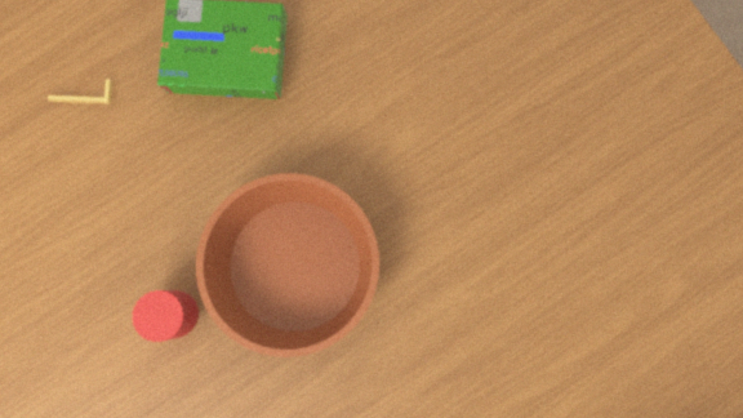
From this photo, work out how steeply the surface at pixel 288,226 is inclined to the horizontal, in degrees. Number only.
0
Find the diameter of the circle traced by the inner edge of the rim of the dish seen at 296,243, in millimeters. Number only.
87
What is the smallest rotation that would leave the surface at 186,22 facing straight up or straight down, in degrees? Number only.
0
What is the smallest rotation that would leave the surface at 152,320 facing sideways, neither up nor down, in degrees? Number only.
90
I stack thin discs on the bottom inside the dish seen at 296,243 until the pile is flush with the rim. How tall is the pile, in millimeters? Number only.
27
